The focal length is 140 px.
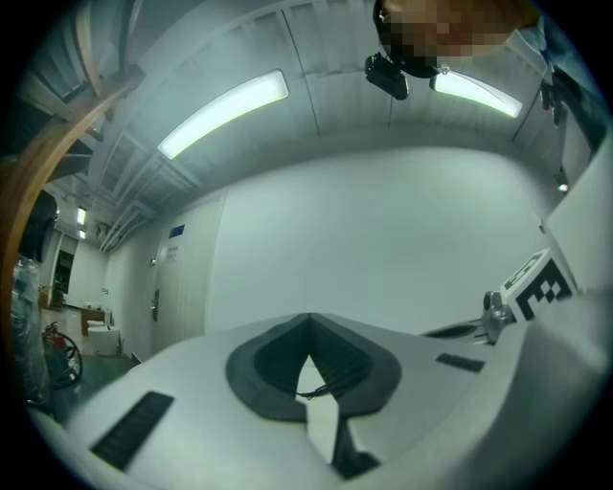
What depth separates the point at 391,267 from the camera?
2.186 ft

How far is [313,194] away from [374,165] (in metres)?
0.497

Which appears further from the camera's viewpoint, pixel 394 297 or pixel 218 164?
pixel 218 164

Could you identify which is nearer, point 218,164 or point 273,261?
point 273,261

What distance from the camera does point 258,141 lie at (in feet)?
3.767

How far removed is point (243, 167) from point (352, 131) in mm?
1058

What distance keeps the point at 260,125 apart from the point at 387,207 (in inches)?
47.62

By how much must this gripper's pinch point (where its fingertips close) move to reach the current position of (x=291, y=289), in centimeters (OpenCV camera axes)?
(-9.1, 19.1, 63.3)

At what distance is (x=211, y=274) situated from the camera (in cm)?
89.4

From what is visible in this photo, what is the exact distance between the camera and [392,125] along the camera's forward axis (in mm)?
1012

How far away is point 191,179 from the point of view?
3.783ft

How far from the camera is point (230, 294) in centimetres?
81.3

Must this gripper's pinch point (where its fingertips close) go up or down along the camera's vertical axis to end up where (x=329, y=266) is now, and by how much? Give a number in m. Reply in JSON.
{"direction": "down", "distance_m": 0.066}

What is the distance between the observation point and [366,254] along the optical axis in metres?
0.718

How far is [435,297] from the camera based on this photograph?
0.561 meters

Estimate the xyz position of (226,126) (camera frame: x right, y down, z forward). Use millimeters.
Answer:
(-699, -1016, 951)

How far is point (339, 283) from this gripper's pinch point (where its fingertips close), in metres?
0.627

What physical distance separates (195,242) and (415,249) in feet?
5.085

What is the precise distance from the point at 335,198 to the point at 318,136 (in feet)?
2.449

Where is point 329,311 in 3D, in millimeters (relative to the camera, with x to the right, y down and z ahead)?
(106, 332, 662)

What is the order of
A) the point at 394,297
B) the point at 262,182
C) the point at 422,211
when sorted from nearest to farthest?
the point at 394,297, the point at 422,211, the point at 262,182

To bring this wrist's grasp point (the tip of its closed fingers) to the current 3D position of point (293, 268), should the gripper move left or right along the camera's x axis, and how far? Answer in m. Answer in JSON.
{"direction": "left", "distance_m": 0.083}

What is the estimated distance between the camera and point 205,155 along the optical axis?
1.165 m

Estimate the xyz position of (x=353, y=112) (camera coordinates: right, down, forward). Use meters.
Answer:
(0.390, -1.100, 0.929)

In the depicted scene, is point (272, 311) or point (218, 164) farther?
point (218, 164)

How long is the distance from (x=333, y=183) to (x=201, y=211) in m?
1.187

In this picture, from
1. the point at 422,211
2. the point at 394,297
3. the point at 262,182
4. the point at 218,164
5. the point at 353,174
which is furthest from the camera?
the point at 218,164
